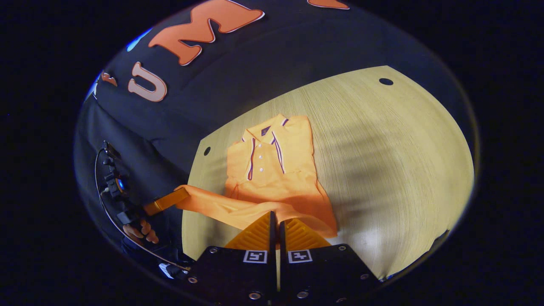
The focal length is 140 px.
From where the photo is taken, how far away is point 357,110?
0.292 meters

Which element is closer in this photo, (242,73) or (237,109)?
(242,73)

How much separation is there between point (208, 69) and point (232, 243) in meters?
0.518

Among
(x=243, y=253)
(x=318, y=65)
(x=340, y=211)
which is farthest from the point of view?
(x=318, y=65)

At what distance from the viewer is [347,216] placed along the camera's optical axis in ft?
0.630

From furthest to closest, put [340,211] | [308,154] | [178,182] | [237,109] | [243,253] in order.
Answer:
[178,182]
[237,109]
[308,154]
[340,211]
[243,253]

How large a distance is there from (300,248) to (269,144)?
317 mm

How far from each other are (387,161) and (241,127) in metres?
0.505

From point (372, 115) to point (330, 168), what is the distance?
0.194 metres

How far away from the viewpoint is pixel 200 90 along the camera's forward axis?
41.9 centimetres

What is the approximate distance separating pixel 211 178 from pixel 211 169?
44mm

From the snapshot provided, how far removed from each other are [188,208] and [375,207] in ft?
1.169

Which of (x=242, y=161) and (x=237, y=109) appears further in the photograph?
(x=237, y=109)

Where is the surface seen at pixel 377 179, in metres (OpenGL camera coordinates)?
(0.193, -0.049, -0.195)

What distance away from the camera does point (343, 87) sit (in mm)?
363

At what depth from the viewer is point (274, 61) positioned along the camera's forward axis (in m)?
0.337

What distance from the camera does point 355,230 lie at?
0.170 m

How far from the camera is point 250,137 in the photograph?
0.427 meters

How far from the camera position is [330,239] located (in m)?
0.183

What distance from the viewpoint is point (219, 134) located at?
612 mm

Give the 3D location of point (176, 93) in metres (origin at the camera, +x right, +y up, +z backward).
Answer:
(-0.412, 0.305, -0.415)

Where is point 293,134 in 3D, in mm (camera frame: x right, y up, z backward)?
(54, 63, -342)

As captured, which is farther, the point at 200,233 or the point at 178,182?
the point at 178,182
